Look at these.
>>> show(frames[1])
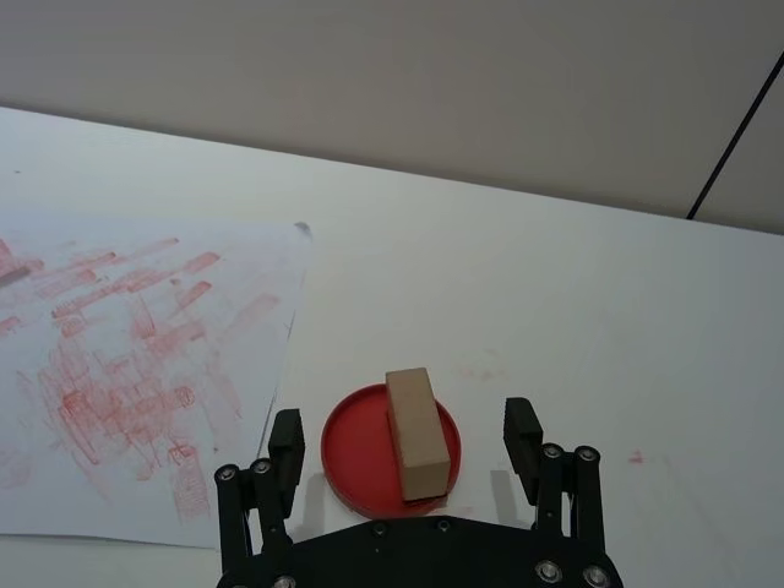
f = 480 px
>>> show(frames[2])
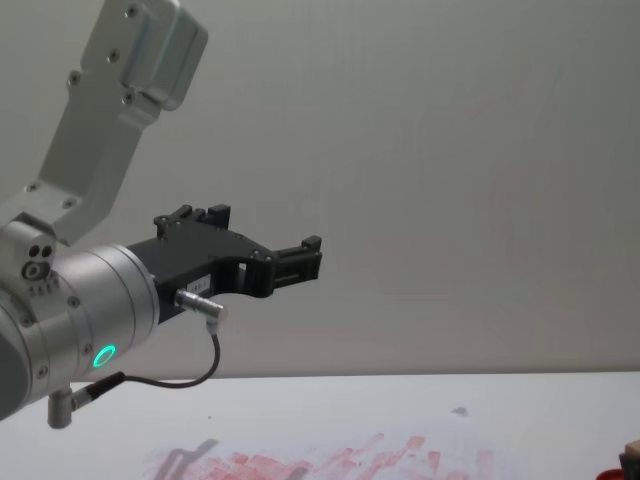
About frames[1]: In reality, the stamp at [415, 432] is 2.0 cm wide.
